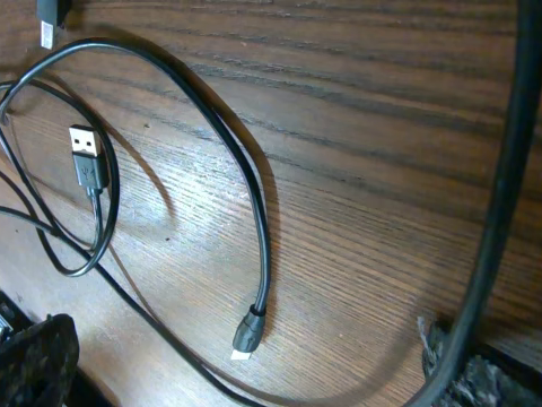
end effector tip to the small plug at (250, 331) distance (millimeters) = 48
